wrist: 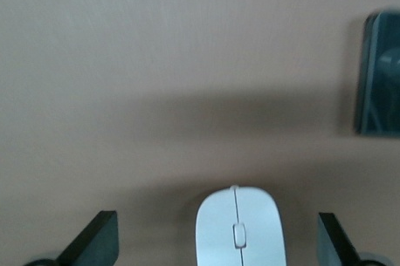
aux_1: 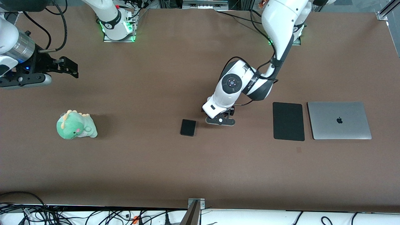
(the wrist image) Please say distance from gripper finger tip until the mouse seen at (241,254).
7.2 centimeters
